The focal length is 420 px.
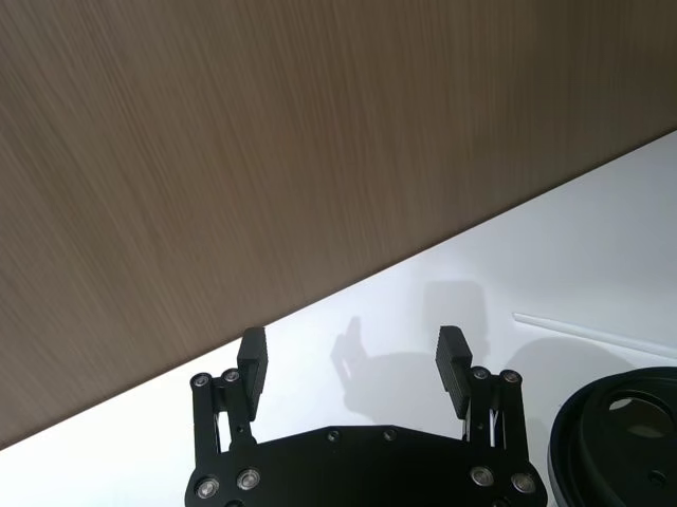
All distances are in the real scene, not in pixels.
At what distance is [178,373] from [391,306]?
21.0 cm

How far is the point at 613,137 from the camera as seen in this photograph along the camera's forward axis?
551 mm

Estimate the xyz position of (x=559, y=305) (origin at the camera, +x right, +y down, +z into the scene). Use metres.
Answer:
(0.187, 0.042, 0.348)

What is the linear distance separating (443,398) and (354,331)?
0.11m

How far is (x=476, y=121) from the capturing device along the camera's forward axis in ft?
1.45

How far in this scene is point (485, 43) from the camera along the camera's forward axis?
16.06 inches

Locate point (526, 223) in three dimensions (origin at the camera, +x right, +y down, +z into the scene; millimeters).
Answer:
(215, -37, 473)

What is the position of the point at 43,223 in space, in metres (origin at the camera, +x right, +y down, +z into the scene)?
(-0.217, -0.024, 0.304)

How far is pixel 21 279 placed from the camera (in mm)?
311

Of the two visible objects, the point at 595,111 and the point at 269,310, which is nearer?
the point at 269,310

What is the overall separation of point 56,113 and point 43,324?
16.5 cm

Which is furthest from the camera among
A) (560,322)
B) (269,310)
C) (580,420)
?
(269,310)

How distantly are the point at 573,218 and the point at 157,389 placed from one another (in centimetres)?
46.4

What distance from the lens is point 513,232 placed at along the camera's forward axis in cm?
46.1

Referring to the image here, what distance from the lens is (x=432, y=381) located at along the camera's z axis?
1.018 ft

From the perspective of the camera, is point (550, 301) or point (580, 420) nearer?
point (580, 420)

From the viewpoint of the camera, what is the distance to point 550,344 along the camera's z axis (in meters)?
0.31

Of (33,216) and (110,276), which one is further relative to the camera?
(110,276)

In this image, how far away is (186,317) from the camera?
15.00 inches

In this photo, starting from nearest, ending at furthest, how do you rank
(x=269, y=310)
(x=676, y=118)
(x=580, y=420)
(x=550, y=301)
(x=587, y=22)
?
(x=580, y=420)
(x=550, y=301)
(x=269, y=310)
(x=587, y=22)
(x=676, y=118)

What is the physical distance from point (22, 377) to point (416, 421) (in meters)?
0.32

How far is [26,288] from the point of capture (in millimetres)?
315

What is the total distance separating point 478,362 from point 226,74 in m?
0.29
